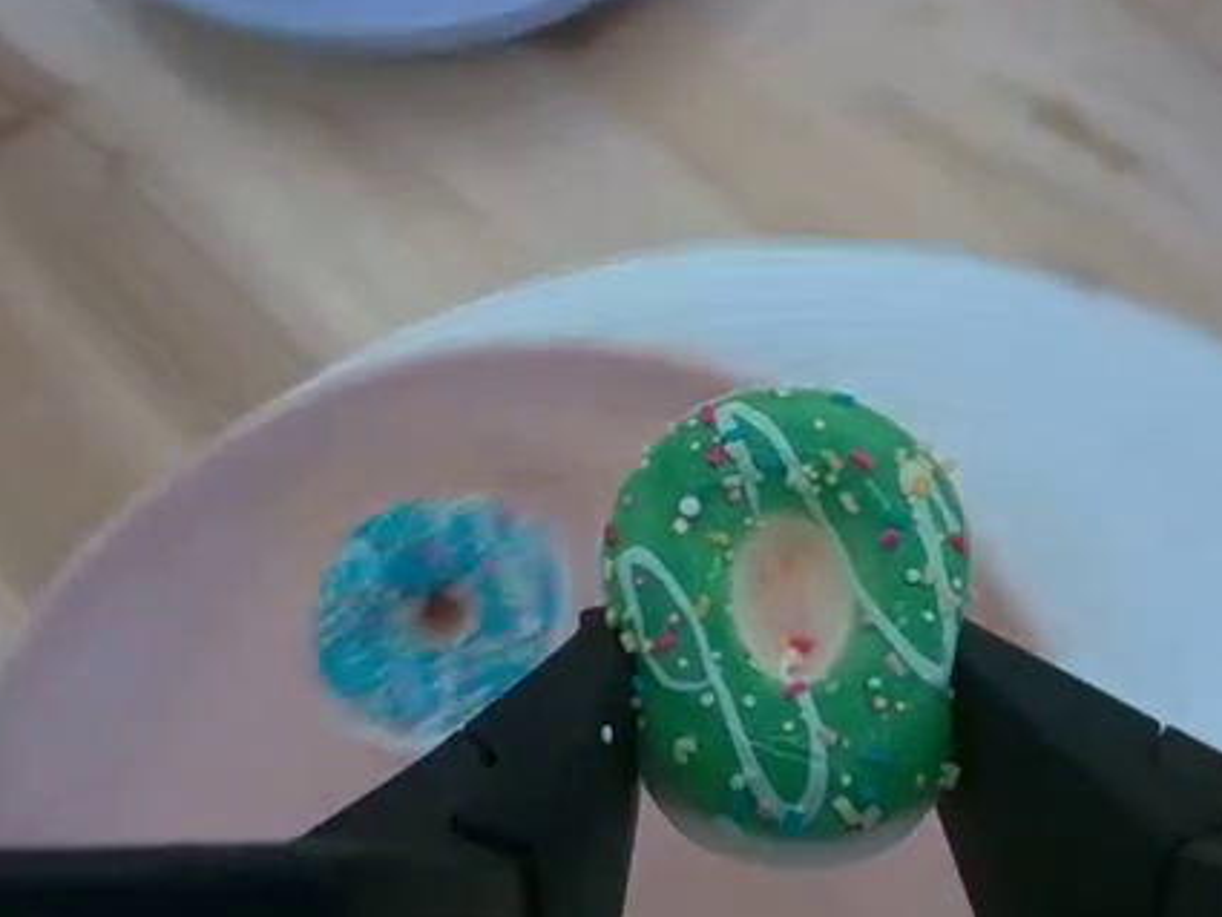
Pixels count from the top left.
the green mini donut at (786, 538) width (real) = 1.3 inches
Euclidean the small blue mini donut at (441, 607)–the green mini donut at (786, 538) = 3.7 inches
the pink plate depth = 6.6 inches
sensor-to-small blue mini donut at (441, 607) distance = 6.6 inches
